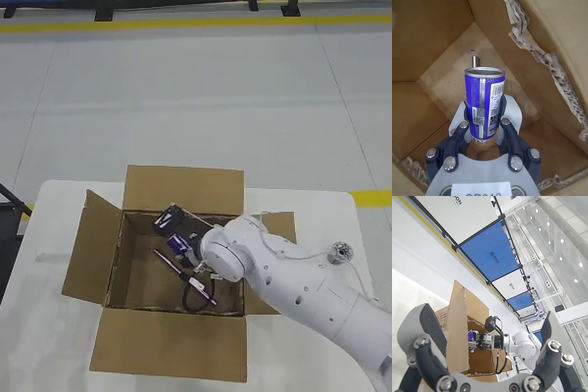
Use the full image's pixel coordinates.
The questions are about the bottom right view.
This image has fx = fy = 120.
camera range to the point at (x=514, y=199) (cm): 624
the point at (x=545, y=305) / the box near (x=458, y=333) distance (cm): 738
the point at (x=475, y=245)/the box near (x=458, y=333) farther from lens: point at (x=475, y=245)
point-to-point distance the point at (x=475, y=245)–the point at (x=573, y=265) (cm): 606
